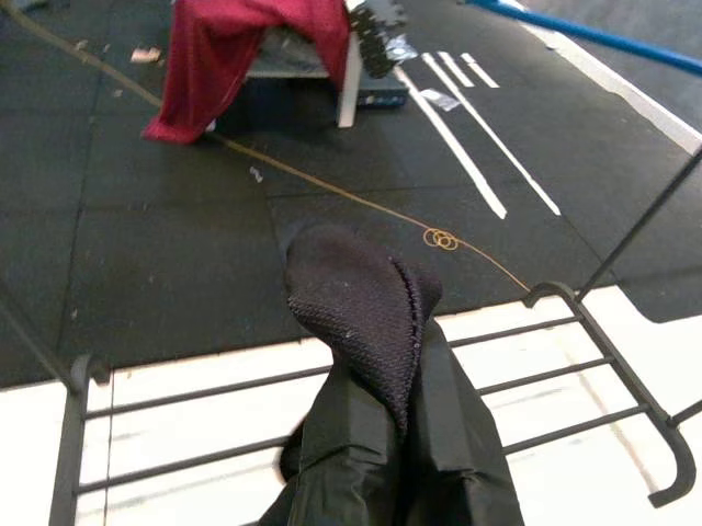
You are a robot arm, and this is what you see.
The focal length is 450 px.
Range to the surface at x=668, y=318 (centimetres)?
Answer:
113.2 cm
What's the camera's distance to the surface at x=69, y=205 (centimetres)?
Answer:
99.2 cm
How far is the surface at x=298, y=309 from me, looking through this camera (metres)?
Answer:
0.076 m
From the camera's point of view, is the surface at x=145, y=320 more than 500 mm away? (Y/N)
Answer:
Y
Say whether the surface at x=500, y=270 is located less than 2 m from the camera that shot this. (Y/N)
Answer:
Y
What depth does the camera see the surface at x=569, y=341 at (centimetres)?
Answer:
100.9 cm
